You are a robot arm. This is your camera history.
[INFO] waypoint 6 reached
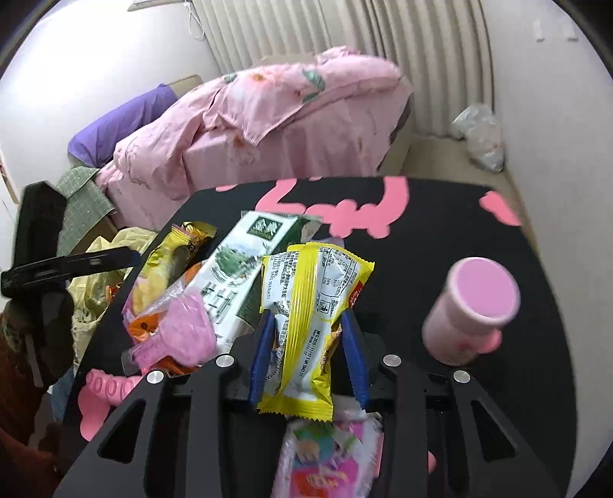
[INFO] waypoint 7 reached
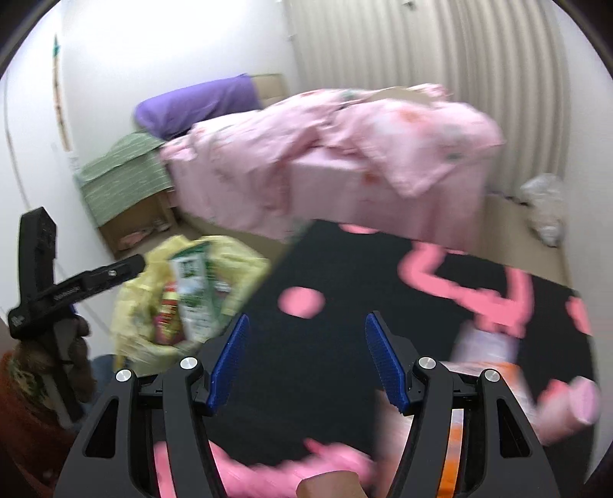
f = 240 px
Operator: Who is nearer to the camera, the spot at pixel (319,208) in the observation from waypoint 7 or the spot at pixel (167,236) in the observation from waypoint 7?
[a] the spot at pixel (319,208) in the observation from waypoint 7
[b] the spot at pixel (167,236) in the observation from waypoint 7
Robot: a
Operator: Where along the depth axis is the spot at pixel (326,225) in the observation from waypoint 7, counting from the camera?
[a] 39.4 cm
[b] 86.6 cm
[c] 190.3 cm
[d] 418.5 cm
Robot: a
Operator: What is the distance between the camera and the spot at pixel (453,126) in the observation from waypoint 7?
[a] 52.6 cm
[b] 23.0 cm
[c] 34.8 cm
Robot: c
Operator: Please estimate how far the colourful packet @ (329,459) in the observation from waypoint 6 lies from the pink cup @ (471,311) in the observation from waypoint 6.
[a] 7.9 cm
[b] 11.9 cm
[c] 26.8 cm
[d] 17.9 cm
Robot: b
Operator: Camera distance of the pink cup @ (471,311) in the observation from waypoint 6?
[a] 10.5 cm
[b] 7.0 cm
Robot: a
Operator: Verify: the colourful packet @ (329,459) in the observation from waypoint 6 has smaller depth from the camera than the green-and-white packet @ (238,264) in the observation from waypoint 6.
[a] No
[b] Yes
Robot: b
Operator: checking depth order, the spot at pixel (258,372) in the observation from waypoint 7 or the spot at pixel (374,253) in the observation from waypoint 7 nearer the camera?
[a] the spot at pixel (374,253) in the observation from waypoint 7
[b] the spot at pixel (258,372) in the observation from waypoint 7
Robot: b
